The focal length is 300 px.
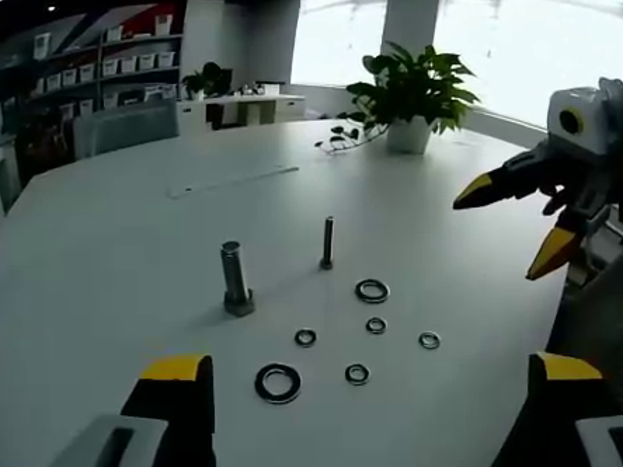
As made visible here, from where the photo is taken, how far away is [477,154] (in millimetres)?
1016

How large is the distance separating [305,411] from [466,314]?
0.191 meters

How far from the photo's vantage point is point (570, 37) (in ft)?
3.966

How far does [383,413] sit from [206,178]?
55.1 cm

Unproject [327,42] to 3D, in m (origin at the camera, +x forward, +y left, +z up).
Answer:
(3.338, -0.112, 2.507)

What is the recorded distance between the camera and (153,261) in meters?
0.333

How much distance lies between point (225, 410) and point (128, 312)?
0.152 m

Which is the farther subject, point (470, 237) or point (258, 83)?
point (258, 83)

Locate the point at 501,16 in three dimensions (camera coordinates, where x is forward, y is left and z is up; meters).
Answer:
(1.603, -1.489, 1.864)

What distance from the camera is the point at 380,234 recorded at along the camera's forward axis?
41.3 cm

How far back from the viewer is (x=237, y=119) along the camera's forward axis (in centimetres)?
359.0

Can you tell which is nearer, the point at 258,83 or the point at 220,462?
the point at 220,462

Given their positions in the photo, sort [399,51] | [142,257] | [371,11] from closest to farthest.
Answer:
[142,257] → [399,51] → [371,11]

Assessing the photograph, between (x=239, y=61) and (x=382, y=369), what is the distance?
19.491 ft

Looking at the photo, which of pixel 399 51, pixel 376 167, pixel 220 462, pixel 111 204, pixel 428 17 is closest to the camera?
pixel 220 462

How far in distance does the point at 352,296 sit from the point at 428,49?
2.730 feet

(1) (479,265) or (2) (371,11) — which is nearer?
(1) (479,265)

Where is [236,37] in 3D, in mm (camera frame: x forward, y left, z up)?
(4601, 1581, 3640)

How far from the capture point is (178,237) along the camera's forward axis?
386 millimetres

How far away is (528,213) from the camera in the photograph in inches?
20.45

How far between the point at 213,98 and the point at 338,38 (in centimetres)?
171.1

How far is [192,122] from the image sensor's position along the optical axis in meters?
2.521

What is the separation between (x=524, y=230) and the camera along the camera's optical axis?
1.460 feet
